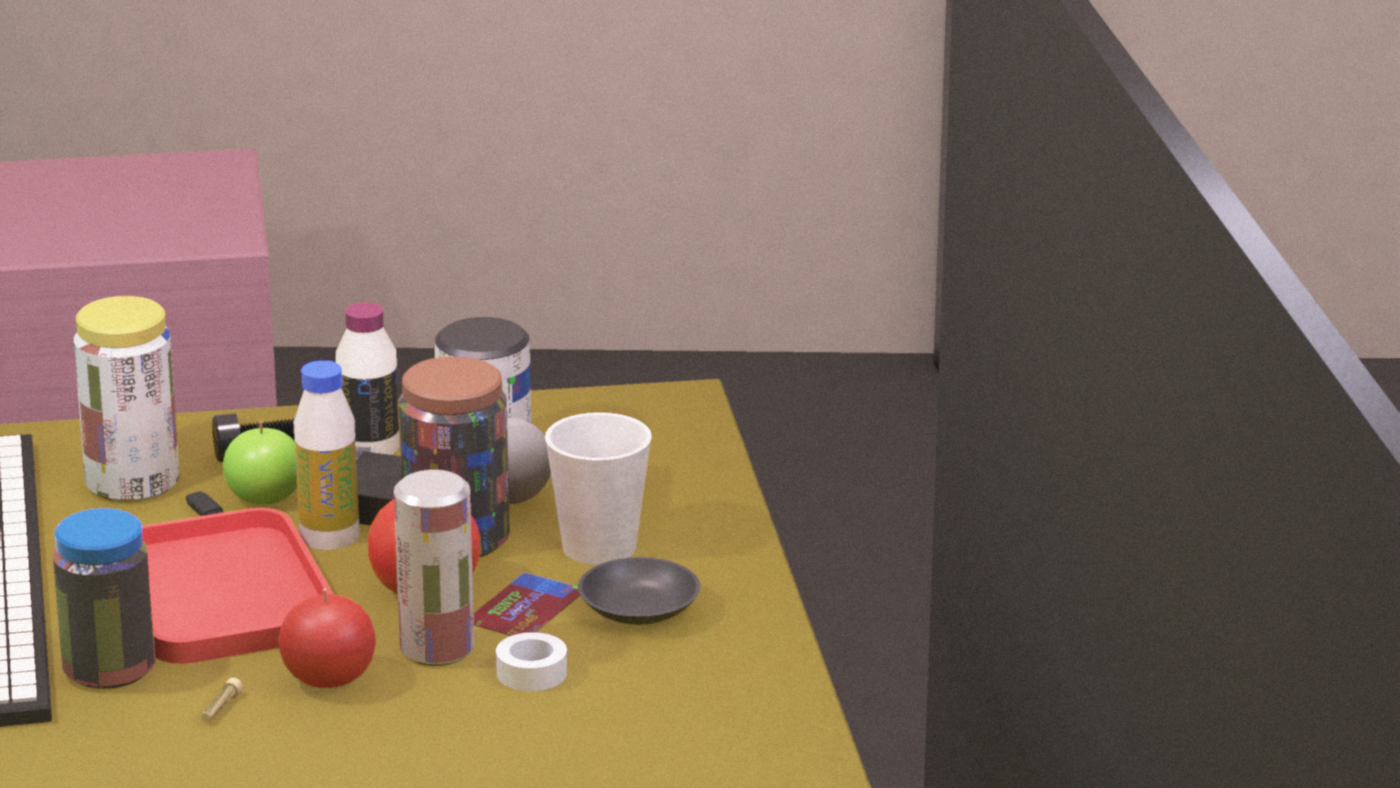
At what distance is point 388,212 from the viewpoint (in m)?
5.14

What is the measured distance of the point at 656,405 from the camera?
293.2 cm

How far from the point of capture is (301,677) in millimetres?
2499

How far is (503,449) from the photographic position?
8.763 feet

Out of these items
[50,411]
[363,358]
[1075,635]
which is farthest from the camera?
[50,411]

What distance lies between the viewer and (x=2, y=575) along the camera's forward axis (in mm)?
2636

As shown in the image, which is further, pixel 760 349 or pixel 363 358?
pixel 760 349

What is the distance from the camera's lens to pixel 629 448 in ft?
8.86

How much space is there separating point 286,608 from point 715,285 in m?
2.60

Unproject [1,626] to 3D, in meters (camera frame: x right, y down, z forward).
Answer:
(-0.501, 0.167, 2.562)

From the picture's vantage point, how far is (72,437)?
2.88 meters

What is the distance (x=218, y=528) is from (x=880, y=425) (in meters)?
2.37

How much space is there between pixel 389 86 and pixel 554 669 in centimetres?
263.4

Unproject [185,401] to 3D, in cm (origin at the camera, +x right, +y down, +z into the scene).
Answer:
(-59.6, 0.9, 413.7)

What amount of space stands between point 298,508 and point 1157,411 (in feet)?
2.34

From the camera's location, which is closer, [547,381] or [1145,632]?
[1145,632]

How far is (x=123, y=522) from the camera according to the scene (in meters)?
2.50
